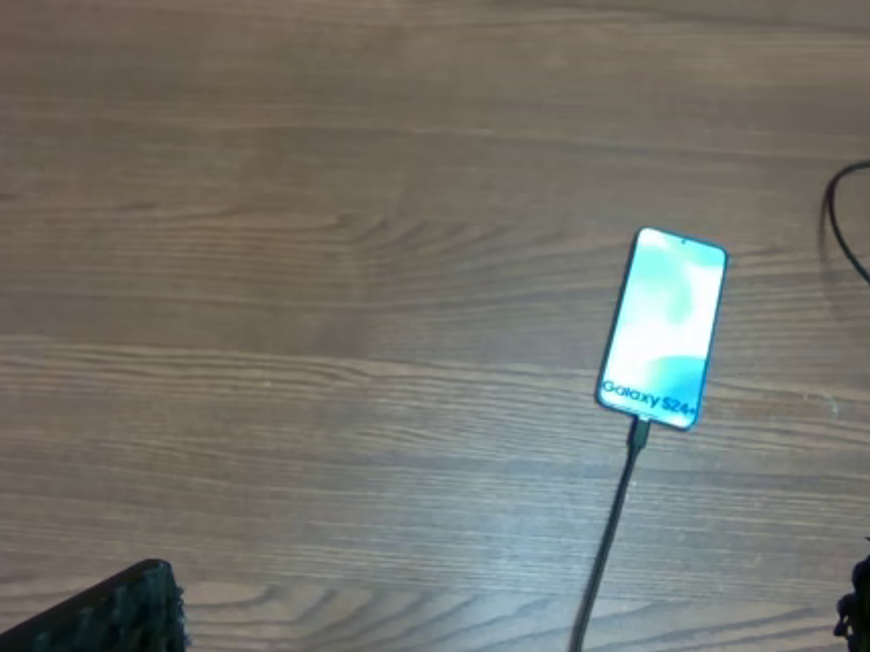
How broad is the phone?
7.4 centimeters
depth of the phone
51.1 centimeters
